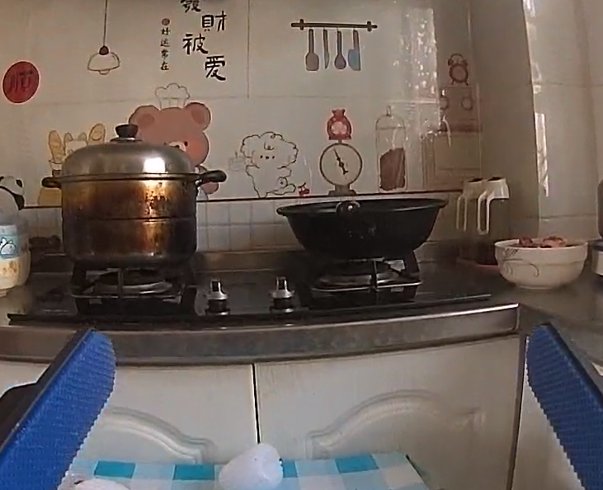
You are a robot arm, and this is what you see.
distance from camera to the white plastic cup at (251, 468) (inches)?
22.8 in
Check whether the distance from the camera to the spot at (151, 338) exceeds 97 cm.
no
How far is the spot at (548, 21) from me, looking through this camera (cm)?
98.0 cm
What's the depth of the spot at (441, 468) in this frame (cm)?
73.9 cm
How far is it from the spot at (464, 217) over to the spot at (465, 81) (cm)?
39.6 cm
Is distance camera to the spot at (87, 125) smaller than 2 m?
yes
